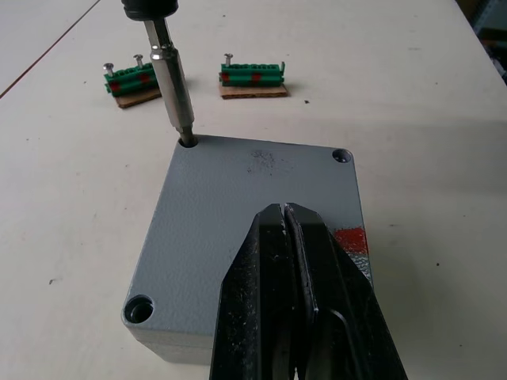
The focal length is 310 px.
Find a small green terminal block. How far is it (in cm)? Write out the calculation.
Position in the image: (135, 79)
Edges: (127, 68), (133, 91)
Size in pixels = sqrt((133 - 127)**2 + (91 - 68)**2) = 24 px
Actual size ~ 1.6 cm
Distance from the camera = focal length * actual size / size in pixels = 310 * 1.6 / 24 = 20.7 cm
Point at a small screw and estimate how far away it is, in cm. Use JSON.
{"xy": [108, 66], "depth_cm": 20.3}
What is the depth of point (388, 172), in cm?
19.5
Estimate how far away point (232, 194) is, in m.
0.11
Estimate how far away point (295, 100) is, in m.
0.23
